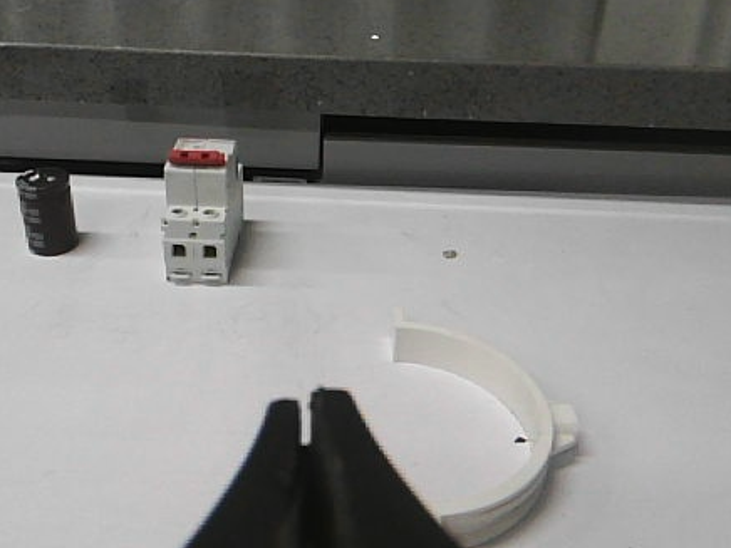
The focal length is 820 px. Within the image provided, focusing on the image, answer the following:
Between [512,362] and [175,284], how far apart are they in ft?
0.642

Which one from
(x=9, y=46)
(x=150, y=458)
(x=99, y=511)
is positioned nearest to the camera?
(x=99, y=511)

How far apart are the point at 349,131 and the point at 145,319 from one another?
0.218 metres

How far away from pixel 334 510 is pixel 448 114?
1.567 feet

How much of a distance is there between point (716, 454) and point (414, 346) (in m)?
0.139

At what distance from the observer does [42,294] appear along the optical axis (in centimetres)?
45.2

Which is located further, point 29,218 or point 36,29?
point 36,29

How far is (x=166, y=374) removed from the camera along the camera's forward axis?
1.314 ft

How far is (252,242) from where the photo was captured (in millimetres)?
513

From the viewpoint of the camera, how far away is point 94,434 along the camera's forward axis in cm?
36.3

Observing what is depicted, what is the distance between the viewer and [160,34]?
54.8 centimetres

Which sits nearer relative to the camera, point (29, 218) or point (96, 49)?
point (29, 218)

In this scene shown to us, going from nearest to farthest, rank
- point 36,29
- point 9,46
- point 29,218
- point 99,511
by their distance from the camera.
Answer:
point 99,511 → point 29,218 → point 9,46 → point 36,29

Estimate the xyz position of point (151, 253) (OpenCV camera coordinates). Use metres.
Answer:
(-0.130, -0.012, 0.495)

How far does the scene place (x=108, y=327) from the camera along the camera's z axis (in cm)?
42.9

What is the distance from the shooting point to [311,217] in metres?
0.545

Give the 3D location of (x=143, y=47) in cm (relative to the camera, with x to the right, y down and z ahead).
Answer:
(-14.4, -14.7, 52.1)

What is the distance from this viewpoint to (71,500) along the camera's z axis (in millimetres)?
331

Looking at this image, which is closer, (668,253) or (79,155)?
(668,253)

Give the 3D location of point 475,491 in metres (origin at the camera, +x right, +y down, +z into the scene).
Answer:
(0.045, 0.089, 0.351)

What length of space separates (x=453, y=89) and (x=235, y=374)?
0.797 feet

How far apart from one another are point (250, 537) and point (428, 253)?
439 mm

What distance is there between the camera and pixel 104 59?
1.705 feet
